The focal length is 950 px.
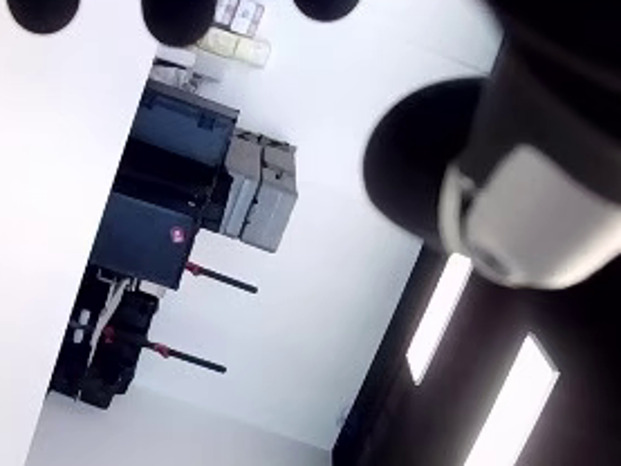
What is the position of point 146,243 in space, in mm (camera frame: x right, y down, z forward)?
(-608, 37, 3483)

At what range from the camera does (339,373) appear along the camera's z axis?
4.504m

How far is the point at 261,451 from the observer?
14.163 feet

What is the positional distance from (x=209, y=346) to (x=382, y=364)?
826mm

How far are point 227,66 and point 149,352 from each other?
141.3 centimetres

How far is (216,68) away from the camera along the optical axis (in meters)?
4.073

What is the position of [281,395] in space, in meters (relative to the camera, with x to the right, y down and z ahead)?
(-0.135, 0.787, 4.537)

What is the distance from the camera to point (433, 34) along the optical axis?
4032 millimetres

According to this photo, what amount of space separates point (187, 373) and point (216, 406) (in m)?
0.234

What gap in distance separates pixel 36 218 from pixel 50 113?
0.074 m

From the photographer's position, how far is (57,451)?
3.679 metres

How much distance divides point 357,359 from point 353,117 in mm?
1162

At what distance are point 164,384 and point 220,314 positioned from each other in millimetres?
468

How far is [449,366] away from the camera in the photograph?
13.163 feet

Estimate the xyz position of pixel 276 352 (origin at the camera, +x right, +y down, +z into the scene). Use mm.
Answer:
(-156, 568, 4456)

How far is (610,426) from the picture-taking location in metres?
2.949

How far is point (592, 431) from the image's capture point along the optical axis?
3.012 m

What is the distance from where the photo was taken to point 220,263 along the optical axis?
4.286m
